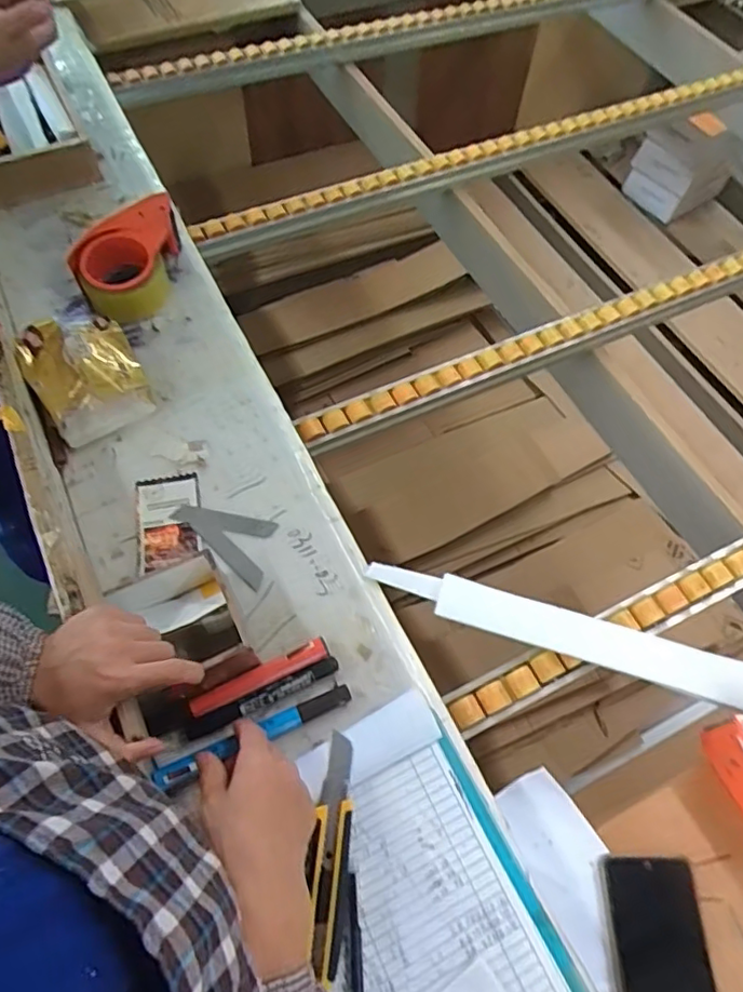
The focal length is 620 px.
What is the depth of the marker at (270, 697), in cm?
54.4
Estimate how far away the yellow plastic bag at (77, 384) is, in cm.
70.9
